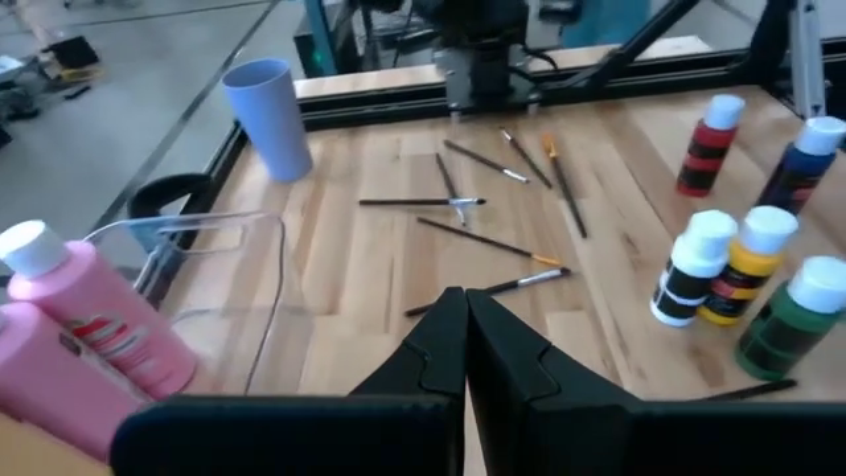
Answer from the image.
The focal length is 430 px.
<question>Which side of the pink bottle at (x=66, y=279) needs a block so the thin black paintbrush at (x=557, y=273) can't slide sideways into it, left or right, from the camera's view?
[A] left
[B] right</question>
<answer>[B]</answer>
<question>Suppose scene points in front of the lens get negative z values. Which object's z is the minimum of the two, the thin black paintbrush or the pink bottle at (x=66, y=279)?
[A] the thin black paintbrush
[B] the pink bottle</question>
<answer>[A]</answer>
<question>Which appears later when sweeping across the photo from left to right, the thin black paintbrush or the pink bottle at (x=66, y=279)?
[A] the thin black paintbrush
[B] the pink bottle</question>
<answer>[A]</answer>
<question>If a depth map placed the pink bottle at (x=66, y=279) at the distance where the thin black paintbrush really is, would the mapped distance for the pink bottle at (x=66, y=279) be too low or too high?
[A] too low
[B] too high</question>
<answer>[B]</answer>
